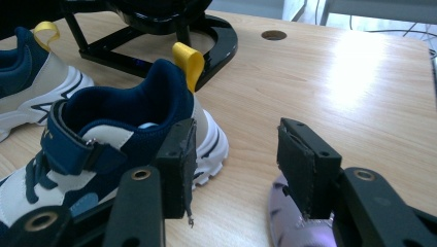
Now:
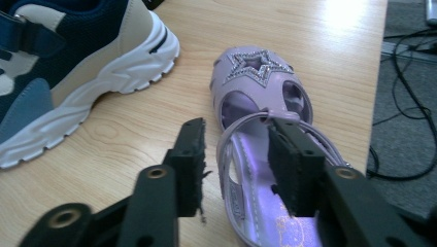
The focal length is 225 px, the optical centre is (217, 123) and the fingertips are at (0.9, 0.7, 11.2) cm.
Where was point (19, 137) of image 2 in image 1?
out of view
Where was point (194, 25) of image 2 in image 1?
[238, 116]
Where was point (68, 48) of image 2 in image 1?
[127, 163]
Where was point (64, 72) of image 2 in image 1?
[115, 185]
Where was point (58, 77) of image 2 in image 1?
[108, 190]
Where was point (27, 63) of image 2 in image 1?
[84, 179]
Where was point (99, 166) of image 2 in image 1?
out of view
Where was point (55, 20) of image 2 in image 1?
[122, 139]
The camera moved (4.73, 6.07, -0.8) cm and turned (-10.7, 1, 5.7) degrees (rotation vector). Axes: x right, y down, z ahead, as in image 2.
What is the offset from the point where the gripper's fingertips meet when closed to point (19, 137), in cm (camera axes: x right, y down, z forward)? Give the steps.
In image 1: out of view, so can't triangulate
Depth: about 17.5 cm
Right of the camera: about -15.6 cm
Down from the camera: about 1.1 cm
Offset = (right, down, depth) - fingertips = (-15.6, 1.1, 17.5) - (0.9, 0.7, 11.2) = (-16.5, 0.4, 6.3) cm
Between the fingers? no
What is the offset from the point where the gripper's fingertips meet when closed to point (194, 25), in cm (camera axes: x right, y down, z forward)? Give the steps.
In image 1: (238, 116)
Lens distortion: small
Corrected for the turn = (238, 116) rotated by (10.7, -1, -5.7) degrees = (232, 71)
Disparity in y = 71 - 25 = 46 px
Pixels from centre = 71 - 123 = -52 px
Depth = (focal length * move down - pixels from centre * move ahead) / disparity = (225 * 6.07 - (-52) * (-0.8)) / 46 = (1365.75 - 41.6) / 46 = 1324.15 / 46 = 28.8 cm
Right of the camera = (x - centre x) * depth / focal length = (194 - 217) * 28.8 / 225 = -2.9 cm
Down from the camera = (y - centre y) * depth / focal length = (25 - 123) * 28.8 / 225 = -12.5 cm
Offset = (right, down, depth) - fingertips = (-2.9, -12.5, 28.8) - (0.9, 0.7, 11.2) = (-3.8, -13.2, 17.6) cm
Between the fingers? no
